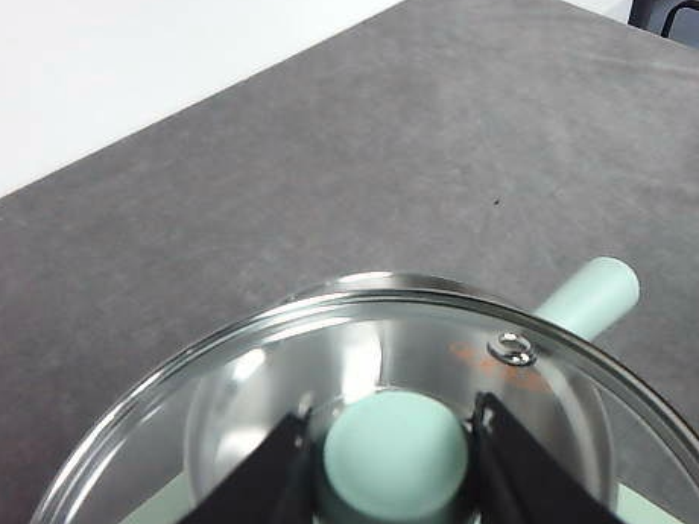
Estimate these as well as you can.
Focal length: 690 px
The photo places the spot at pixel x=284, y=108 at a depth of 65.3 cm.
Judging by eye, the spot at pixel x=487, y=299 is 20.7 cm from the camera.
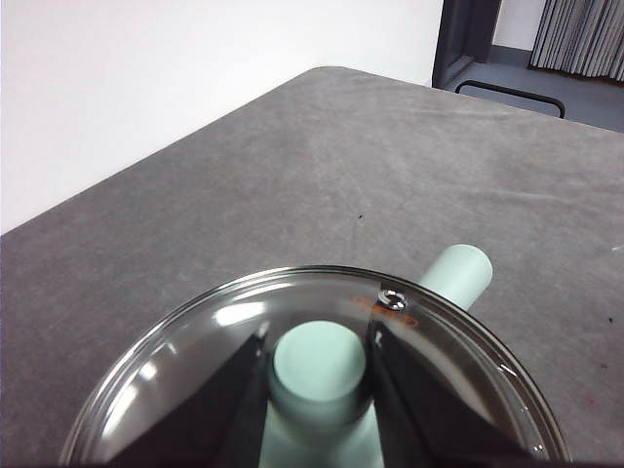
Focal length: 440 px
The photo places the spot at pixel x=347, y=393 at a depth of 11.5 cm.
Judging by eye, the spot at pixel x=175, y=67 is 56.4 cm from the camera.
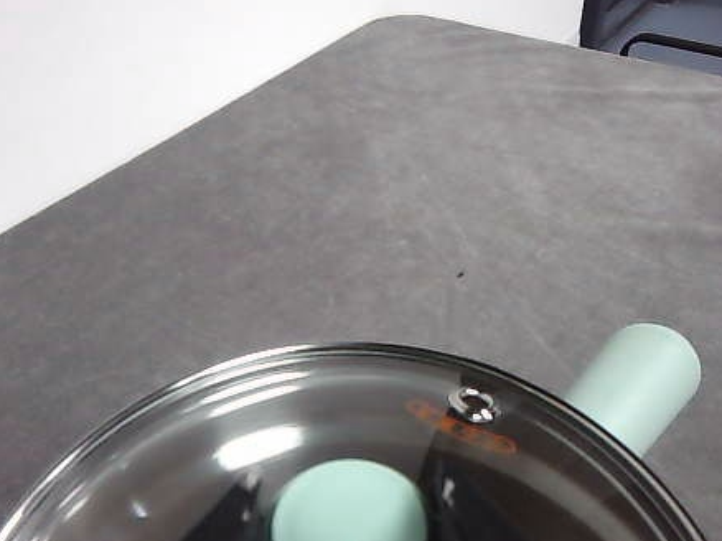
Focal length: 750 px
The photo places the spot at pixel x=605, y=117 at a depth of 63.2 cm.
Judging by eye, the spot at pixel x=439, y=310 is 44.7 cm from the camera.
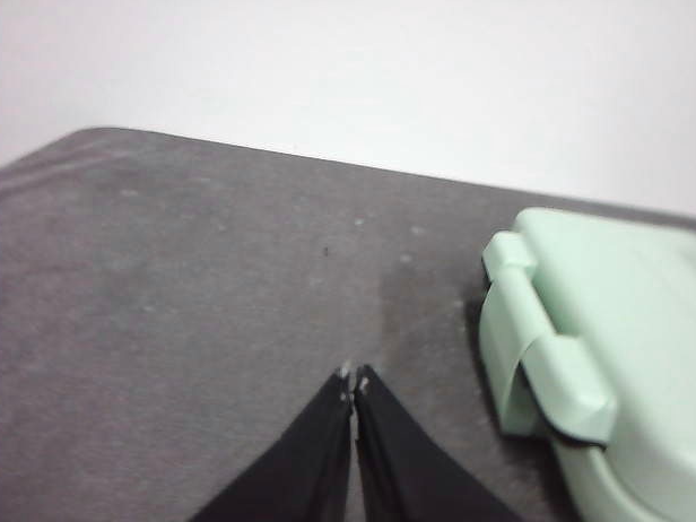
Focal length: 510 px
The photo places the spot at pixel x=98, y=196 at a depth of 50.2 cm.
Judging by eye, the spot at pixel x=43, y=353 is 30.6 cm from the camera.
